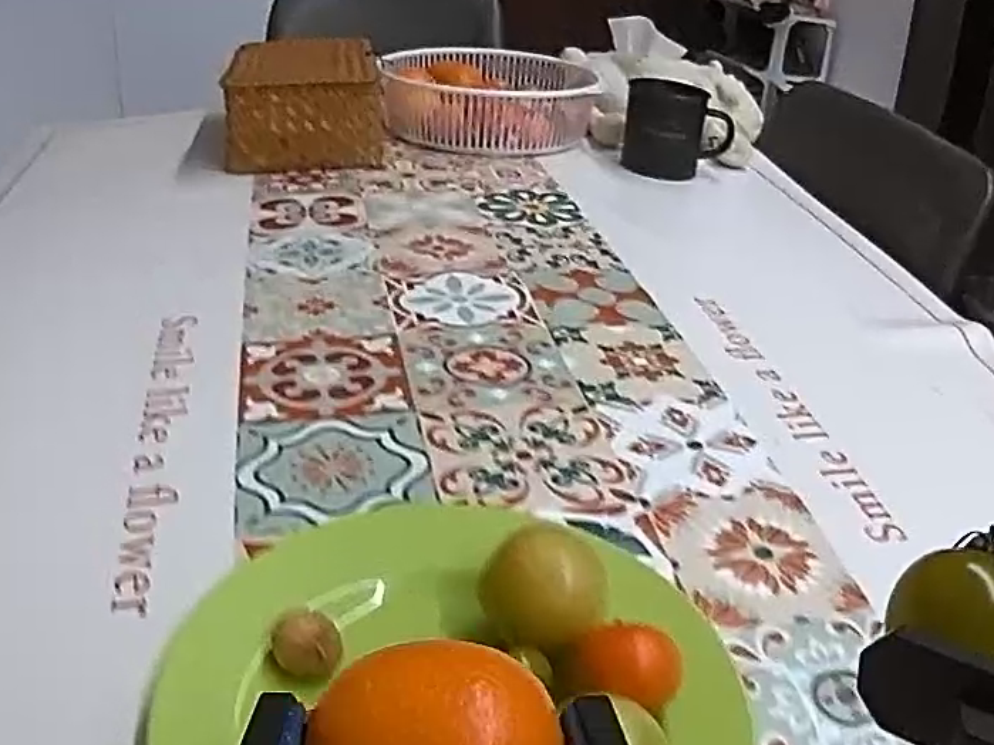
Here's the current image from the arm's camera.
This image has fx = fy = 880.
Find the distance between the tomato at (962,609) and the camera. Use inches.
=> 4.8 inches
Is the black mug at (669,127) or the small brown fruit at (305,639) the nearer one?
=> the small brown fruit
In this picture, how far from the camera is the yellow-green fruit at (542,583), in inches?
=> 12.5 inches
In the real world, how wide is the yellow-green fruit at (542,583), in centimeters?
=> 4.9 centimeters
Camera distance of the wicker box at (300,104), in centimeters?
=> 76.6 centimeters
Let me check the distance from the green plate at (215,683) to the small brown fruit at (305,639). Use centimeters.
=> 3.7 centimeters
